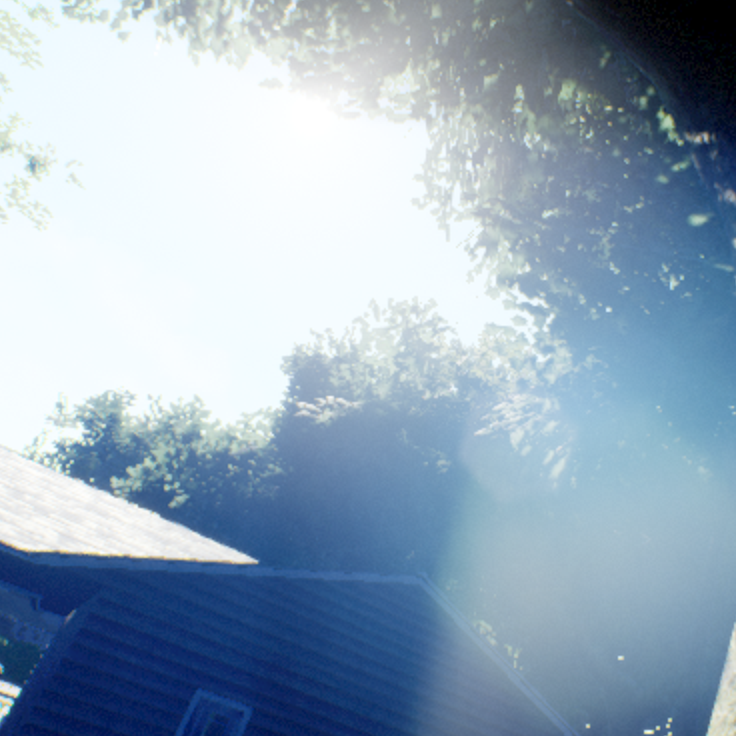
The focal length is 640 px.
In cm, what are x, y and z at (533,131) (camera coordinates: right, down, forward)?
(449, -631, 1660)

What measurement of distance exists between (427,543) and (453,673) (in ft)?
42.9

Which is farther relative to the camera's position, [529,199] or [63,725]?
[529,199]

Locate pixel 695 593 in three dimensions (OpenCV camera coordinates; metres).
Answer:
(10.16, 6.99, 18.34)

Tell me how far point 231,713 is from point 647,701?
15.7 m

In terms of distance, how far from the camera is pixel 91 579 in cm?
1147

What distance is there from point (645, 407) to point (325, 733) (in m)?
11.3

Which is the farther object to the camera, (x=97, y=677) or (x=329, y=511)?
(x=329, y=511)

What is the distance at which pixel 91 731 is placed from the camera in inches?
419

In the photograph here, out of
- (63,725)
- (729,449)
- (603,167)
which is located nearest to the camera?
(63,725)

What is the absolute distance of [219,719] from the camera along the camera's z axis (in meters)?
31.4

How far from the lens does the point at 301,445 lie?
2780cm

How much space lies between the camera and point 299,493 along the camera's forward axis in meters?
27.9

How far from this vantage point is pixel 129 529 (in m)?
14.5

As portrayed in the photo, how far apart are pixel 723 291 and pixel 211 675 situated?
1326cm

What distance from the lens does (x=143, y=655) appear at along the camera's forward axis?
11244mm

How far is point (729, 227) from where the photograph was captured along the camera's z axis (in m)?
9.12

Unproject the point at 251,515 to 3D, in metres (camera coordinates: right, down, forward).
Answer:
(-4.38, 5.88, 26.64)

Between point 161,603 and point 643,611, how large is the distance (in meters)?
14.1

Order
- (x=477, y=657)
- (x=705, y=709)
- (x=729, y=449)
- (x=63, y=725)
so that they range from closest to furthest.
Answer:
(x=63, y=725) → (x=477, y=657) → (x=729, y=449) → (x=705, y=709)

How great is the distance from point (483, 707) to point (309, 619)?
423 cm

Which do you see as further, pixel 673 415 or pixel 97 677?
pixel 673 415

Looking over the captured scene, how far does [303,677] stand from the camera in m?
12.0
